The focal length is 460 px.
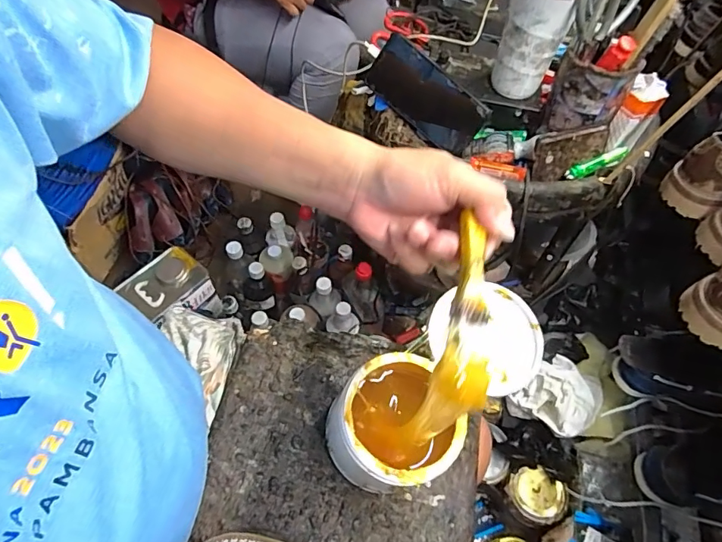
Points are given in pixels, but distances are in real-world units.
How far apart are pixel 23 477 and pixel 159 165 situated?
3.179ft

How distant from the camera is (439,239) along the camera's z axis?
31.2cm

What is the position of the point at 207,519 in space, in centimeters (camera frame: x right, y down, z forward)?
(-12.6, 20.4, 37.5)

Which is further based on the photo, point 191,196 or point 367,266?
point 191,196

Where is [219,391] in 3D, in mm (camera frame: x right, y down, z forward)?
(-136, 116, 439)

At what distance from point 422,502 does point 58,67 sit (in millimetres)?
432

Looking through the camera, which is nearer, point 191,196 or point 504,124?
point 504,124

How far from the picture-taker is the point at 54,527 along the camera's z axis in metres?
0.23

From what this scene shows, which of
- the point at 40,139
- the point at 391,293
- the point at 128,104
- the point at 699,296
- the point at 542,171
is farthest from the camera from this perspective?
the point at 391,293

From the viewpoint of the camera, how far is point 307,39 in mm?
975

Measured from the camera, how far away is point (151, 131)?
35.3 centimetres

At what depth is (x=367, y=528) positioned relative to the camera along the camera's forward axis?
0.40 m

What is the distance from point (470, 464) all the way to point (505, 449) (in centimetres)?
37.7

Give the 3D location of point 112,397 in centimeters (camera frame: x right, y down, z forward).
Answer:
(-15.0, 7.6, 27.5)

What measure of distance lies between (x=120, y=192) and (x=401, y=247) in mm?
931

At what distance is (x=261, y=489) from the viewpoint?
39.6 cm

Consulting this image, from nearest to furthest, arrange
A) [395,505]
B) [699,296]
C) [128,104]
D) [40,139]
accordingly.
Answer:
[40,139], [128,104], [395,505], [699,296]

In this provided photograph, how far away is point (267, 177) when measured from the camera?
0.36 metres

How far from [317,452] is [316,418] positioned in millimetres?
31

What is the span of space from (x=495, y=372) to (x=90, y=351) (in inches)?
12.71

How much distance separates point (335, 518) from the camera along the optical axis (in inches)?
15.53

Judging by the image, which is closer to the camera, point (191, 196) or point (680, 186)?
point (680, 186)

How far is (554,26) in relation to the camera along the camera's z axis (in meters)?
0.50
